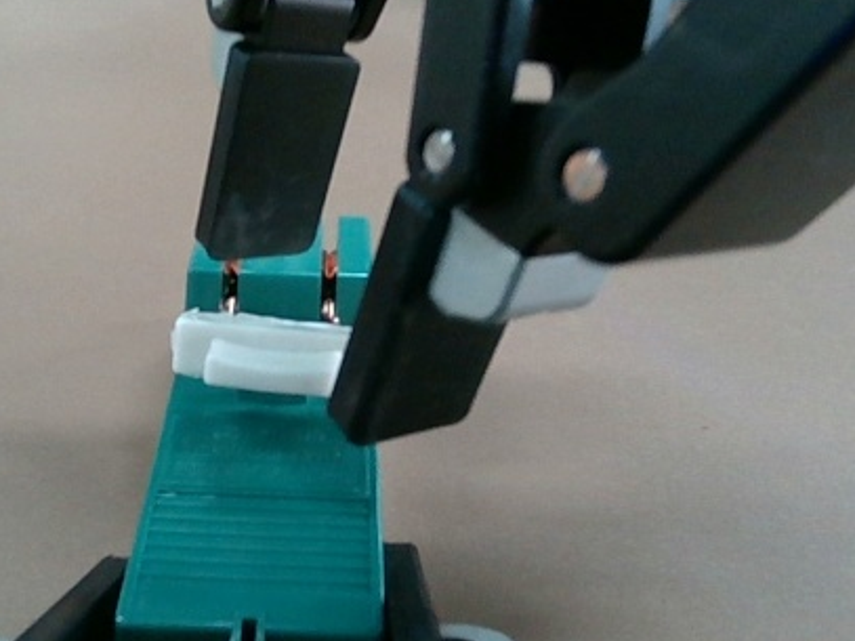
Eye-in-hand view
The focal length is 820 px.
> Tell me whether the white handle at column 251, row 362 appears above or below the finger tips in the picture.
The white handle at column 251, row 362 appears above the finger tips in the picture.
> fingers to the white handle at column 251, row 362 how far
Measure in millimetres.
54 millimeters in a straight line.
